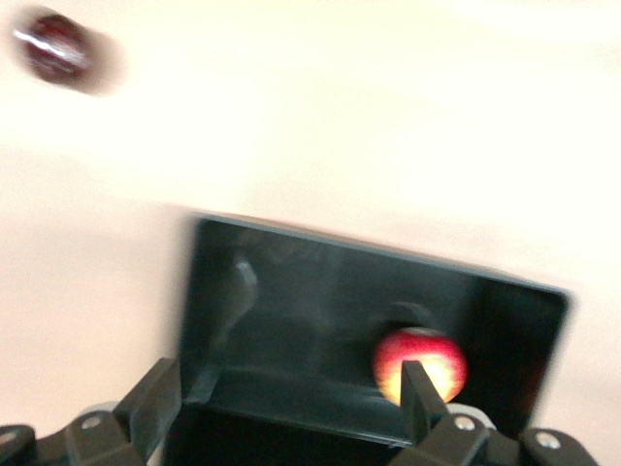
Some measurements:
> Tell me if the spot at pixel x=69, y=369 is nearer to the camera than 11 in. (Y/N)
N
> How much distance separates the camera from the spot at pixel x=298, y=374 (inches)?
16.3 in
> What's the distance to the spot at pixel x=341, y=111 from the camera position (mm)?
373 mm
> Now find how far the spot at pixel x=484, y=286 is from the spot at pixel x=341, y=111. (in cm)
23.6 cm
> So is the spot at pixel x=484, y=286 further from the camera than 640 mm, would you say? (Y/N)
N
